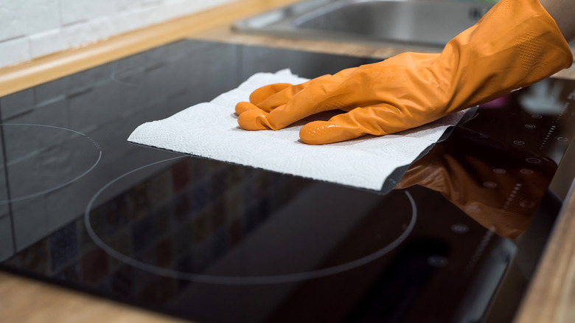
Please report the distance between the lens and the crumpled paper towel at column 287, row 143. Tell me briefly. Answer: Somewhere near 71.1 centimeters.
